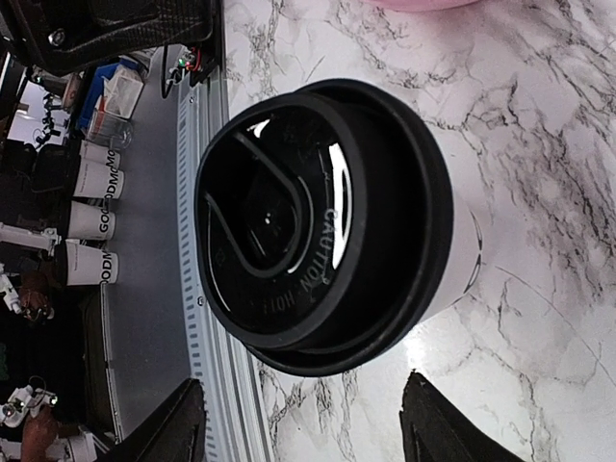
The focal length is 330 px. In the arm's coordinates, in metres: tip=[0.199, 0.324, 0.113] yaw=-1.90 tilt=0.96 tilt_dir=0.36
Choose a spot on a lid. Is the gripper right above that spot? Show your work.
Lid: at (309, 221)
Where the gripper would land: (427, 351)
Offset right in the picture ~ 0.020 m, ignoring height (the point only appears left of the landing spot because of the viewpoint)
Offset up in the picture ~ 0.048 m
Picture right, in the arm's axes = (cos(yaw), sin(yaw)) = (cos(-1.90), sin(-1.90)) = (-0.323, -0.946)
Picture up, in the arm's axes = (-sin(yaw), cos(yaw)) = (0.946, -0.323)
Move = offset right * picture right + offset up * picture up = 0.020 * (-0.323, -0.946) + 0.048 * (0.946, -0.323) = (0.039, -0.034) m
Goal = tip + move = (0.199, 0.324) + (0.039, -0.034) = (0.238, 0.290) m
Distance to move = sqrt(0.039**2 + (-0.034)**2) = 0.052 m
Lined up (within 0.02 m)? 0.052 >= 0.02, so no
